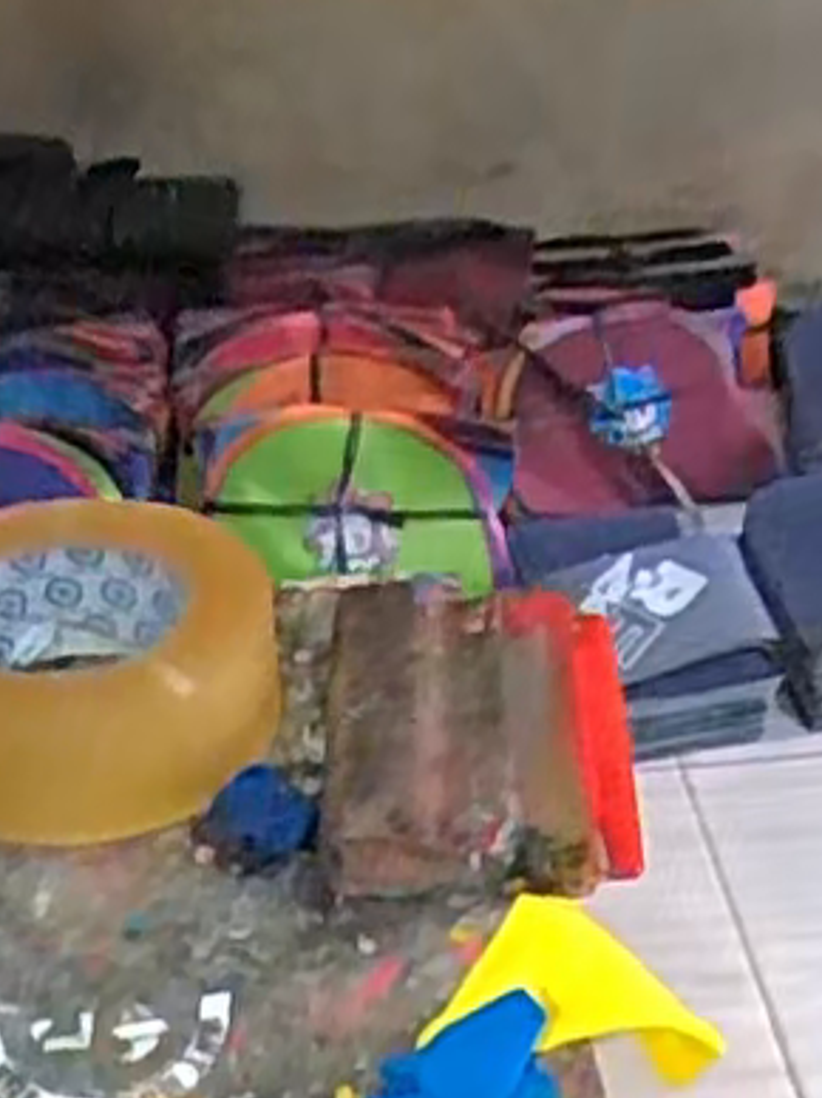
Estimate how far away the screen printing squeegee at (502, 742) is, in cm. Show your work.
Edge pixels: (325, 744), (632, 746)
Actual size ≈ 10.2 cm
Apparent size = sqrt((632 - 325)^2 + (746 - 744)^2) = 307 px
Focal length ≈ 1730 px
Depth = focal length * actual size / apparent size = 1730 * 10.2 / 307 = 57.5 cm
